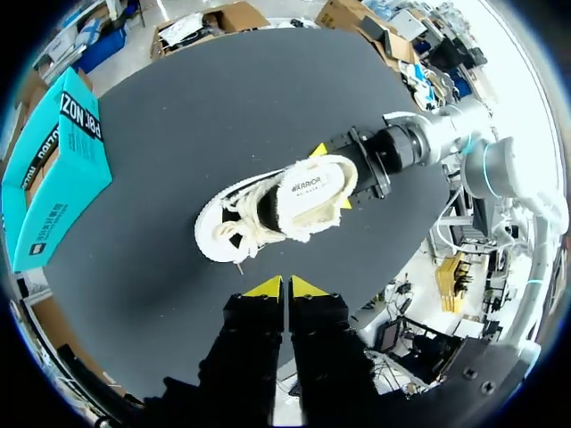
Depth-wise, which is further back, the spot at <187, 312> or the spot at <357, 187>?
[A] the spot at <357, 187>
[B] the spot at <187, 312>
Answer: [A] the spot at <357, 187>
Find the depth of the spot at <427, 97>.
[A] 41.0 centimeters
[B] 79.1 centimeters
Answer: [B] 79.1 centimeters
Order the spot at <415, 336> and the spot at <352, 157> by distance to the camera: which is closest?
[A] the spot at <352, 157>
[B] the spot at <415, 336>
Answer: [A] the spot at <352, 157>
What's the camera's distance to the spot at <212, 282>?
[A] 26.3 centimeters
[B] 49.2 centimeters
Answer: [A] 26.3 centimeters
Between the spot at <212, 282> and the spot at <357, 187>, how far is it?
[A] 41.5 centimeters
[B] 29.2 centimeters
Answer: [B] 29.2 centimeters
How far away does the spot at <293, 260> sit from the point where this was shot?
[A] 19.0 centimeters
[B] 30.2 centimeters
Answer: [B] 30.2 centimeters
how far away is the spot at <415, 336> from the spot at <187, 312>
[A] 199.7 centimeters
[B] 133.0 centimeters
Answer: [A] 199.7 centimeters
